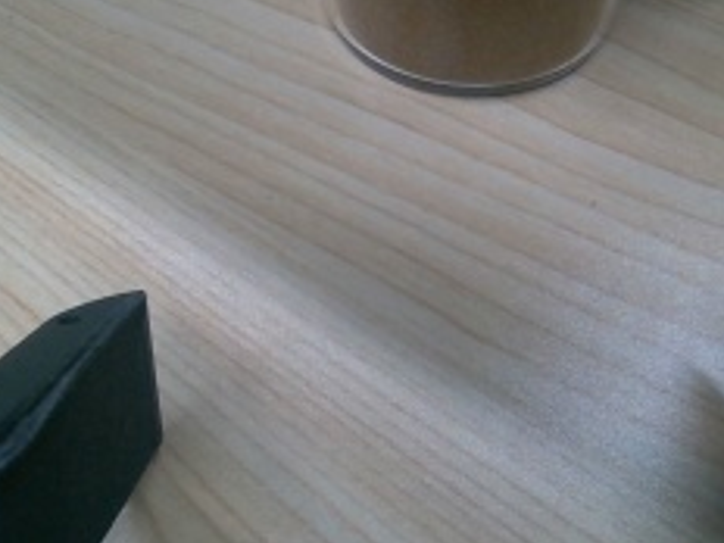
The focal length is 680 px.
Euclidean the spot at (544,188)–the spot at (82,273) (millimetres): 98
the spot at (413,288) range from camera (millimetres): 135
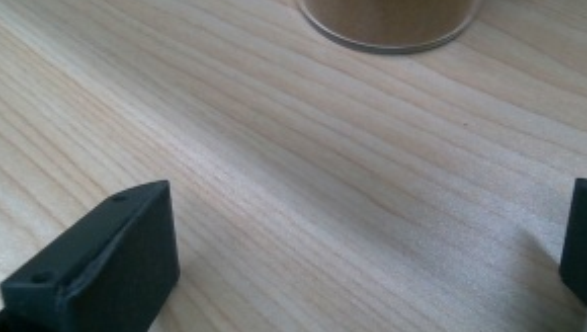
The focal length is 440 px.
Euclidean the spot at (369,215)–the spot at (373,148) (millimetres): 22
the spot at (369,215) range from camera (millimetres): 118
